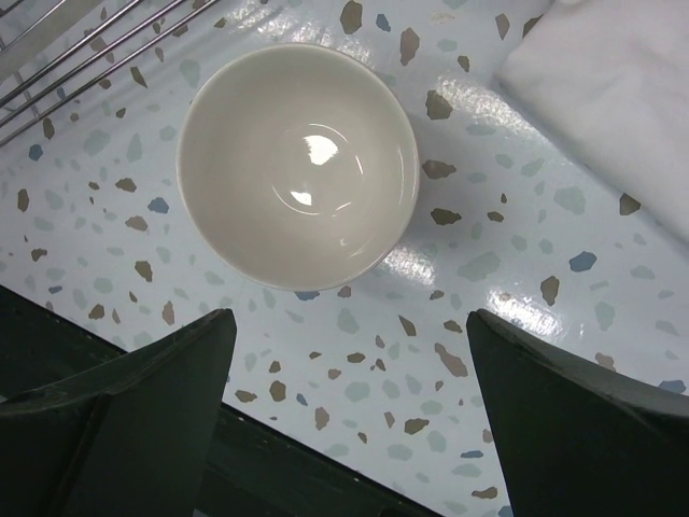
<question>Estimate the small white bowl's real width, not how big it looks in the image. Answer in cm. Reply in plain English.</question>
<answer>11.4 cm wide.</answer>
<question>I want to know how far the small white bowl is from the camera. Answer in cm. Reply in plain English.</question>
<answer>Approximately 25.5 cm.</answer>
